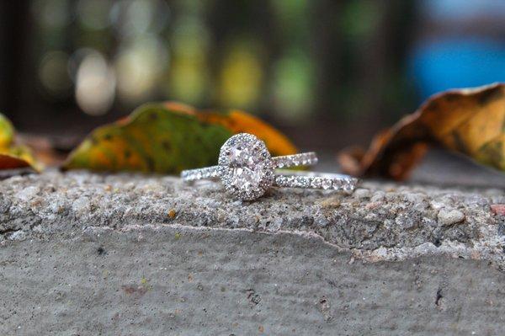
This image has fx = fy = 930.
### From where this photo was taken, how far away is the halo of small diamonds near (246, 167)?
[a] 7.8 cm
[b] 12.3 cm
[c] 19.3 cm
b

### whats closer to the camera the engagement ring near (262, 172) or the fallen leaf near (168, 139)
[a] the fallen leaf
[b] the engagement ring
b

### How far apart are the fallen leaf near (168, 139) and the halo of small diamonds near (246, 167) in real space, point to point?
[a] 2.4 cm
[b] 4.1 cm
a

### What's the depth of the spot at pixel (156, 286) in this frame?
[a] 11.7 cm
[b] 22.9 cm
[c] 45.0 cm
a

### At what distance from the camera does the spot at pixel (72, 273) appear?
[a] 11.7 cm
[b] 4.0 cm
[c] 6.8 cm
a

### Does the gap between the lens and the spot at pixel (256, 223) exceed 9.3 cm?
[a] Yes
[b] No
a

